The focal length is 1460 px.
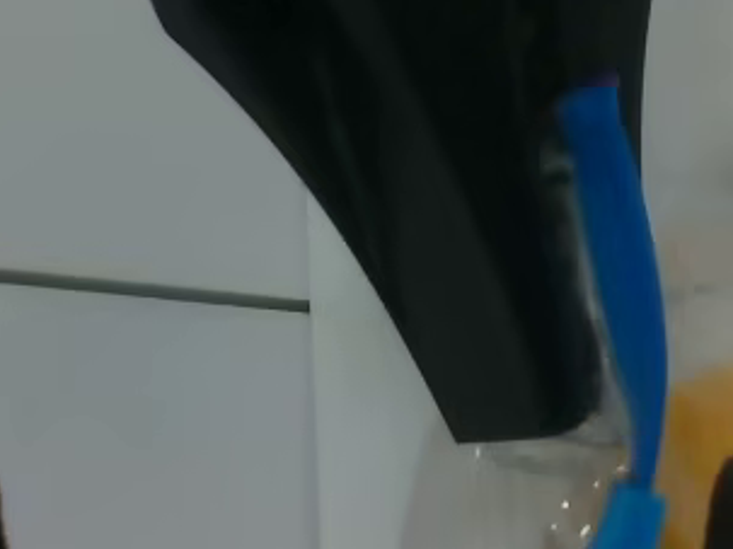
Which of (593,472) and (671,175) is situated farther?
(671,175)

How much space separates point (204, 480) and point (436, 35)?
51.3 cm

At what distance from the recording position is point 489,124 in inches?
5.59

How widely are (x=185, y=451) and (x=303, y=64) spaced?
1.632 feet

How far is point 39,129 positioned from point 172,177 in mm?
64

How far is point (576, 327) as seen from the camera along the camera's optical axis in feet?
0.476

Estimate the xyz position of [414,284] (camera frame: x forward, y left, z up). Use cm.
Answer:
(15.6, -0.5, -0.1)

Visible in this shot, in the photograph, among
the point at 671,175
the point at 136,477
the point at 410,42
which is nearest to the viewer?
the point at 410,42

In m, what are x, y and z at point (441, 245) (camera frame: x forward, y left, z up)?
(0.149, -0.008, 0.003)

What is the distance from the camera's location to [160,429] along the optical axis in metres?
0.636

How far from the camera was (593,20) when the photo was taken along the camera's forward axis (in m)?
0.147

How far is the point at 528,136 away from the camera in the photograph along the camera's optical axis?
0.144 m

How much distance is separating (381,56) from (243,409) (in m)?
0.530

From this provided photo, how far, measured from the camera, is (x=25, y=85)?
2.085 ft

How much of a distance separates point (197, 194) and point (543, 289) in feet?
1.767

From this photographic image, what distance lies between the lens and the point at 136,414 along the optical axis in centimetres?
63.6

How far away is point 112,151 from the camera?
0.654m

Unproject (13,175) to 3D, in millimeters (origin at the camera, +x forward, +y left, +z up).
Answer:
(638, 155, 43)

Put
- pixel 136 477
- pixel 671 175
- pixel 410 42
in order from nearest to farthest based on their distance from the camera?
pixel 410 42 < pixel 671 175 < pixel 136 477

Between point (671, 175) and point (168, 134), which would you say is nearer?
point (671, 175)

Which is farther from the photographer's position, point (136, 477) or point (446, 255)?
point (136, 477)

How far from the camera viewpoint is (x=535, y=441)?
6.61 inches

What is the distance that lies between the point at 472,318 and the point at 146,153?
526 millimetres
